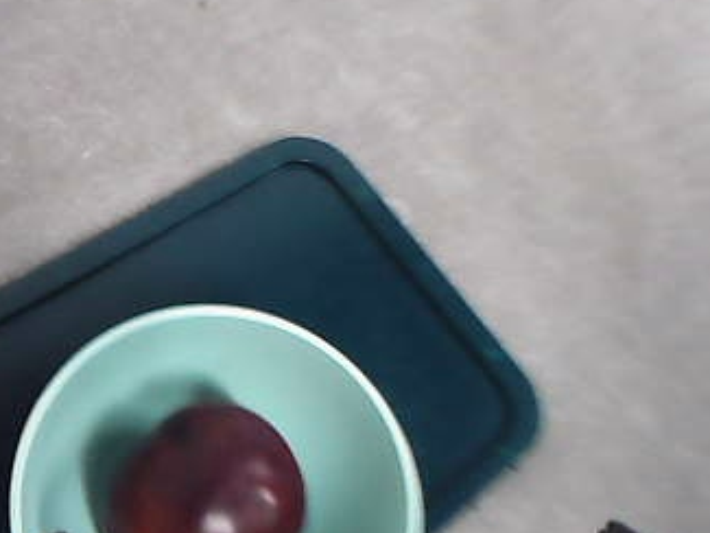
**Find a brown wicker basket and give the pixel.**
There isn't a brown wicker basket in this view.

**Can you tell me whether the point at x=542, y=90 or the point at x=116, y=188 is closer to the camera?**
the point at x=116, y=188

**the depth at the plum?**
around 29.3 cm

